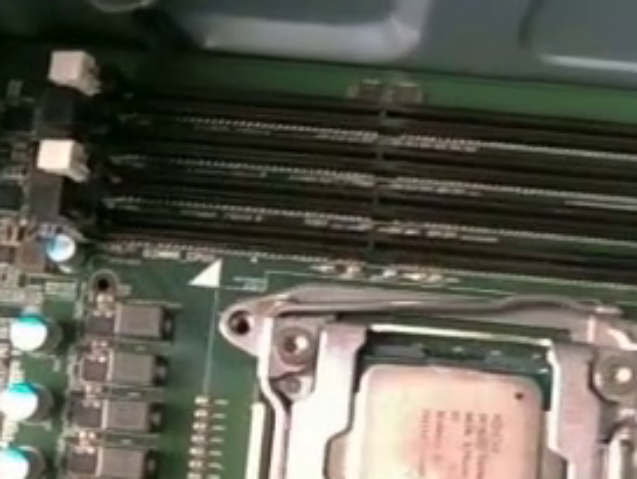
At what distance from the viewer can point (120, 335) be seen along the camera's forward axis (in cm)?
20.1

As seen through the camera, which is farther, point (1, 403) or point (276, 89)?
point (276, 89)

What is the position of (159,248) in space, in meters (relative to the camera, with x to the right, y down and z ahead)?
(-0.036, 0.002, 0.211)

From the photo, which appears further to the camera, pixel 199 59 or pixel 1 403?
pixel 199 59

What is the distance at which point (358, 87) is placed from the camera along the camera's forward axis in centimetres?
21.8

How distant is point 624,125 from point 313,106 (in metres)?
0.070

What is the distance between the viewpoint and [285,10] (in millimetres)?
213

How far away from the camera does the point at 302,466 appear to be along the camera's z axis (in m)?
0.192

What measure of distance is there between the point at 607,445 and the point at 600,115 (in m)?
0.075

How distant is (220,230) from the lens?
20.8 cm

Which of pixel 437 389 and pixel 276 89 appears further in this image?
pixel 276 89

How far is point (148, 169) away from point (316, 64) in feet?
0.152

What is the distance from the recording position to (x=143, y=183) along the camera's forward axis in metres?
0.212

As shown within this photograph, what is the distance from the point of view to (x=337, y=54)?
0.221 m

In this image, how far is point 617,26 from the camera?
0.643ft

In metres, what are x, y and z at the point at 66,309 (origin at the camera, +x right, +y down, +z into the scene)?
(-0.057, 0.016, 0.208)

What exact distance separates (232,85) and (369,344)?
0.227ft

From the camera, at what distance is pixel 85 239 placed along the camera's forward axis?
21.1 centimetres

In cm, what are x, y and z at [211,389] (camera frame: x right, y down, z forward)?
(-2.4, 3.3, 20.3)

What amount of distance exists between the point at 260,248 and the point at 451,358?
49 mm

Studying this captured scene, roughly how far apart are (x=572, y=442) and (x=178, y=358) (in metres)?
0.087
